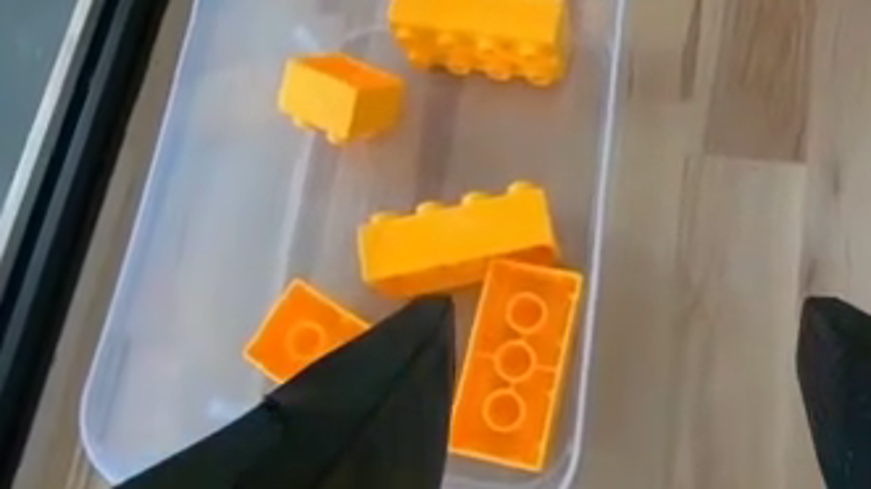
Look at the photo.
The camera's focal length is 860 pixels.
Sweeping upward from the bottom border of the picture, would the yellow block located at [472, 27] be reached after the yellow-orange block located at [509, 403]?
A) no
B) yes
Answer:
B
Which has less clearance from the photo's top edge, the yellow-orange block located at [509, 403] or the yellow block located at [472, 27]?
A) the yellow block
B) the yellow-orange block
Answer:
A
